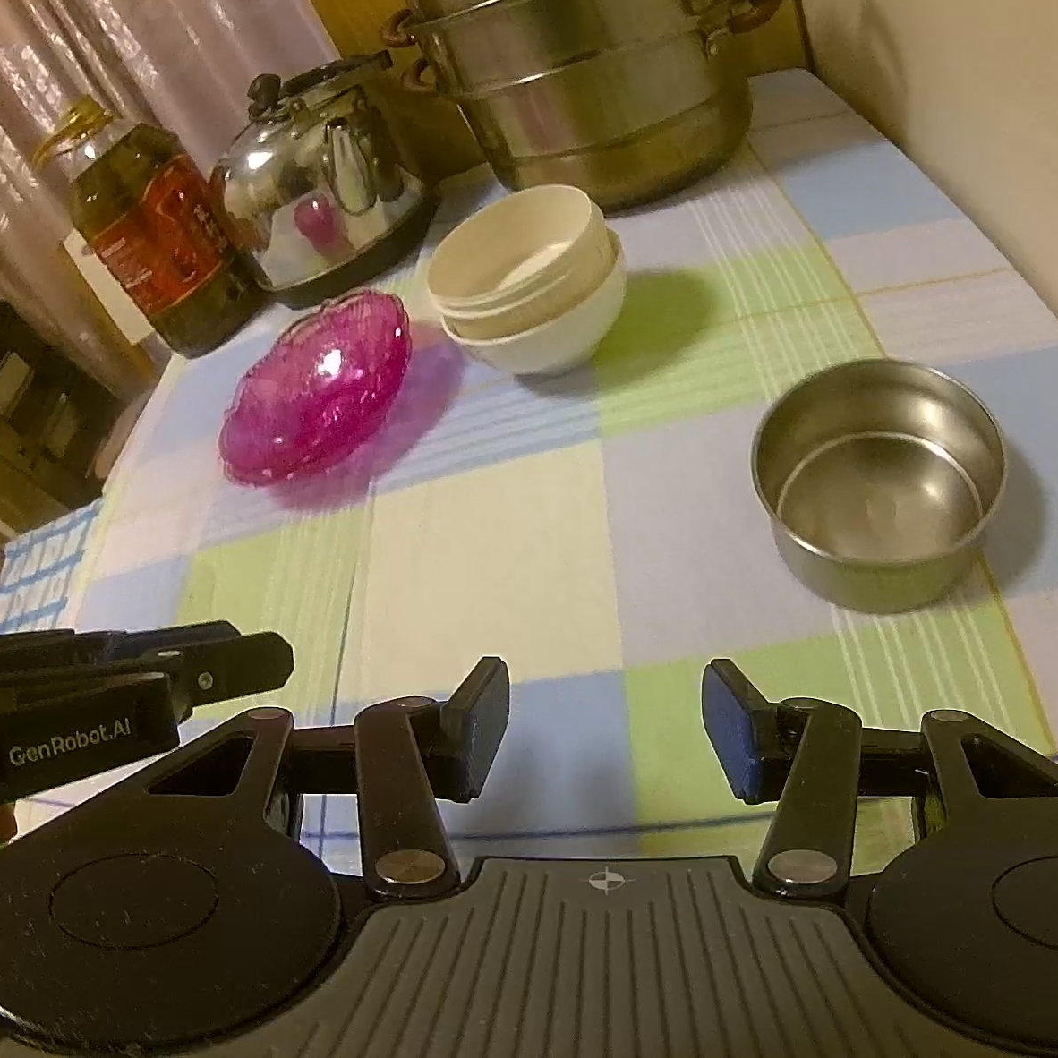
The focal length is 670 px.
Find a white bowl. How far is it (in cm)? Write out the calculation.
Pixel: (559, 345)
Edge pixels: (473, 357), (623, 300)
Apparent size = √((623 − 473)² + (357 − 300)²) = 160 px
Real size ≈ 9.7 cm
Depth = focal length × real size / apparent size = 670 × 9.7 / 160 = 40.6 cm
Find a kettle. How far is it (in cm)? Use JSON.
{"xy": [316, 195], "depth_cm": 55.7}
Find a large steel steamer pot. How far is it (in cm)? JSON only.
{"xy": [579, 25], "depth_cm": 39.0}
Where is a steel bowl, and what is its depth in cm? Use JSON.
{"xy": [877, 465], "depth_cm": 31.8}
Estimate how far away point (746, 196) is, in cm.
50.0
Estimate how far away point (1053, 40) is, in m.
0.223
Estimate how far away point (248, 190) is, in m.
0.547
